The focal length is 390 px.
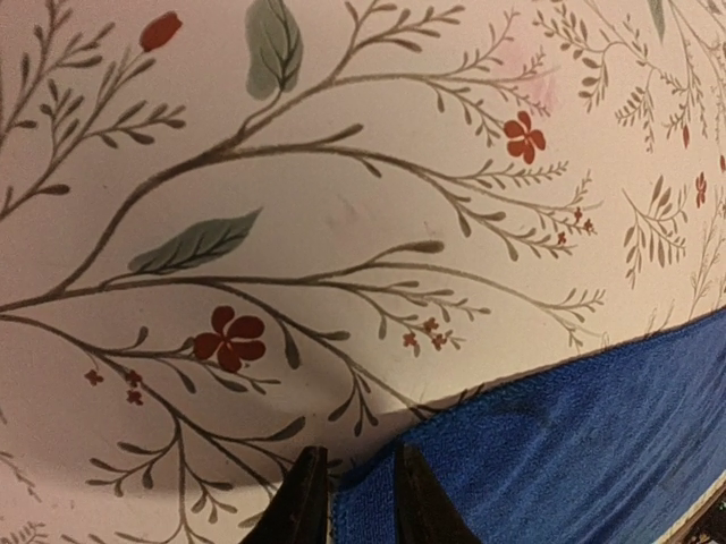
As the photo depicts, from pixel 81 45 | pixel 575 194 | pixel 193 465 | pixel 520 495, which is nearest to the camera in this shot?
pixel 81 45

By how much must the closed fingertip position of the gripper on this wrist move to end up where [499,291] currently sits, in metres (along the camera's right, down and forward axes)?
(0.038, -0.045, 0.008)

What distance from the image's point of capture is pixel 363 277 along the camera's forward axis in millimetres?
88

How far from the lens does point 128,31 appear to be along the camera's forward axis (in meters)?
0.060

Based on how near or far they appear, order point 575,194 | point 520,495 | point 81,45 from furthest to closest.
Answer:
1. point 520,495
2. point 575,194
3. point 81,45

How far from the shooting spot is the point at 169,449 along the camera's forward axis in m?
0.081

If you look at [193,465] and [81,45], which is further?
[193,465]

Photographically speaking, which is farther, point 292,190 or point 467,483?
point 467,483

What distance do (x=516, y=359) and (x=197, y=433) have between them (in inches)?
3.64

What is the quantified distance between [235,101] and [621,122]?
0.401ft

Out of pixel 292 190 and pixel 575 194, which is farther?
pixel 575 194

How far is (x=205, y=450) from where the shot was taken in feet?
0.277

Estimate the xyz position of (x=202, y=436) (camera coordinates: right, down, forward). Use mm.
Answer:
(-38, 42, 83)

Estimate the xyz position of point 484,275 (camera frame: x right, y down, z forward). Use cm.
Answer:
(3.3, 0.2, 9.9)

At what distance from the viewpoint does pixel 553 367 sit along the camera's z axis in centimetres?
11.7

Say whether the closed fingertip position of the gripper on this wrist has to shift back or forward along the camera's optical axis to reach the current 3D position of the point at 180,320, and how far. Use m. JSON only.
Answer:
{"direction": "back", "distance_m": 0.017}

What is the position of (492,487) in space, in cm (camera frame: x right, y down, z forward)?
(4.9, 8.0, 11.9)

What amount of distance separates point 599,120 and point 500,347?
0.262 ft

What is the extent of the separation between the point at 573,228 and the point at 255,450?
0.111 metres

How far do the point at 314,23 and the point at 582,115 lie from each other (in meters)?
0.084

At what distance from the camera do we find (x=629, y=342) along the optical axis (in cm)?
13.2

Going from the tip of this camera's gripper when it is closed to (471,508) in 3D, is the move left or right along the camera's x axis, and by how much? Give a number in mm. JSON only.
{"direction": "right", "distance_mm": 40}

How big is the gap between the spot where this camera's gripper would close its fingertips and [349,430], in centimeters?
0.9

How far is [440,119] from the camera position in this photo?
0.282 ft

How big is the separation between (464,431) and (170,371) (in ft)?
0.276

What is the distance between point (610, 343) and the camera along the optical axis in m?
0.127

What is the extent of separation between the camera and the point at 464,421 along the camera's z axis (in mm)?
106
